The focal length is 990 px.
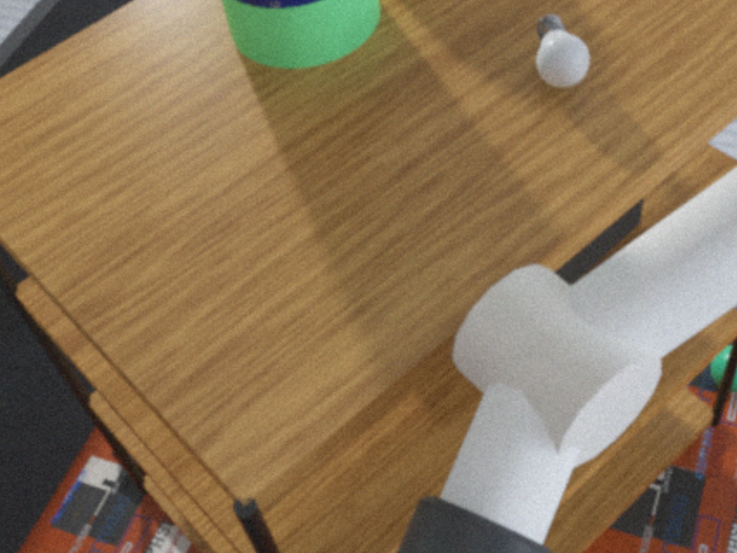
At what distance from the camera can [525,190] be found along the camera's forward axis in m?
0.476

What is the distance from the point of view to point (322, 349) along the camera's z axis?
1.419 ft

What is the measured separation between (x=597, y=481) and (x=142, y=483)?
15.90 inches

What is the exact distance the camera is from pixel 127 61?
0.574m

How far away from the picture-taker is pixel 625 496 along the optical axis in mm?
828

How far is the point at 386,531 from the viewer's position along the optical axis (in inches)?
20.83

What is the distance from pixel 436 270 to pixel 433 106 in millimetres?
110

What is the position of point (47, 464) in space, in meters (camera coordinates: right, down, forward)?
(-0.363, 0.212, 1.114)

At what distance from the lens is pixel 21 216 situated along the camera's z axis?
0.506 metres

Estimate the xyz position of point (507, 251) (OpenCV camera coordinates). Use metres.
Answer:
(0.064, -0.011, 0.455)

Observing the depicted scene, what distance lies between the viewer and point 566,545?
0.808 meters

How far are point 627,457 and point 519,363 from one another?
508mm

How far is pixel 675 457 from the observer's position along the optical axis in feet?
2.807

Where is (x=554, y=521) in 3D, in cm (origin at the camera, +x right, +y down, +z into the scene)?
(15.6, 20.6, 82.2)

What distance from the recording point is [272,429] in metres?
0.411

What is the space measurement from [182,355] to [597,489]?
1.657ft
